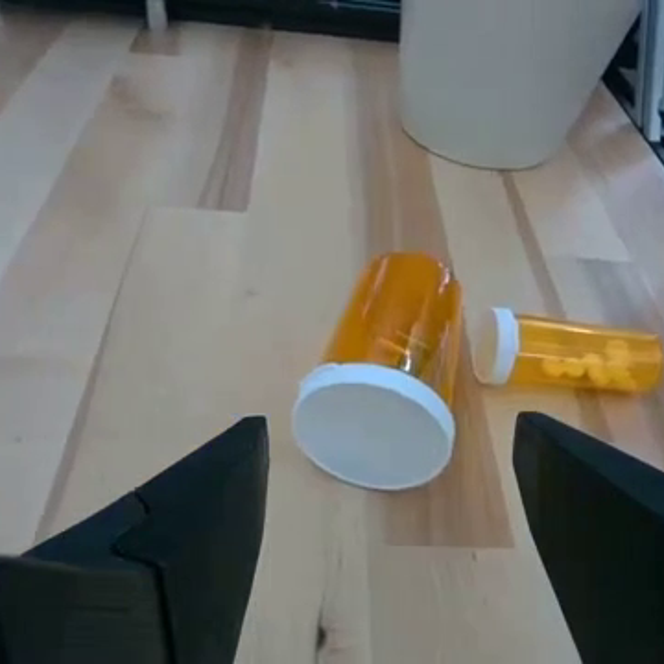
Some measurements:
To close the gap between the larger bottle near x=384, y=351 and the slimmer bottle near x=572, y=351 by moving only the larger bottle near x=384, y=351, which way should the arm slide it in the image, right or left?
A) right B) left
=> A)
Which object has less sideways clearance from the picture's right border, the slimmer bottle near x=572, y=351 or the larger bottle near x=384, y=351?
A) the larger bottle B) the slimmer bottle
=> B)
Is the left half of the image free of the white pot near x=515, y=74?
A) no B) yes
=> B)
